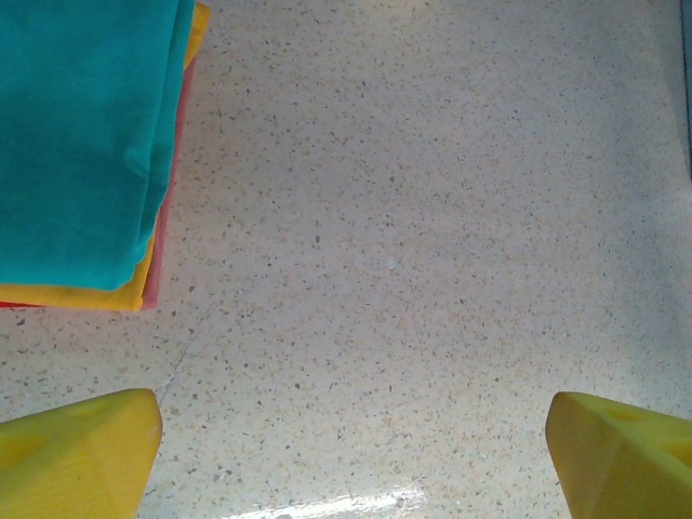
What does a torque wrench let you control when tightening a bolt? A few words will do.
How much twisting force is applied
Quick one: depth of the teal shirt at pixel column 87, row 130 (metres)? Leave out the unit.
0.194
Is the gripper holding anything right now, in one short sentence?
No, the gripper's fingers are apart with nothing between them.
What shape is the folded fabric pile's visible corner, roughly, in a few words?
Roughly a right angle
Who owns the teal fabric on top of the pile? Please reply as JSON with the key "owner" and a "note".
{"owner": null, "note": "The photo can't show who owns the teal fabric."}
